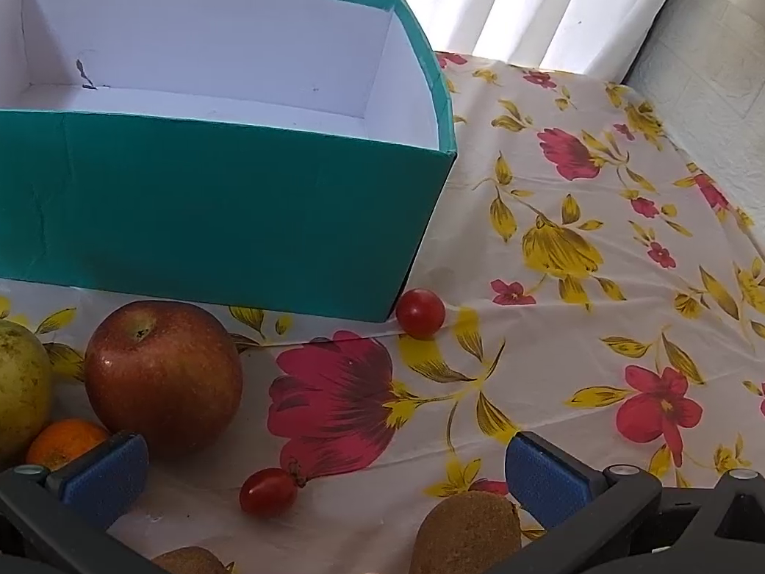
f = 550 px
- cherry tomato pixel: 269,489
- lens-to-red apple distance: 191 mm
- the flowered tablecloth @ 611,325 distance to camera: 322 mm
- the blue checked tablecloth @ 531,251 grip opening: not in view
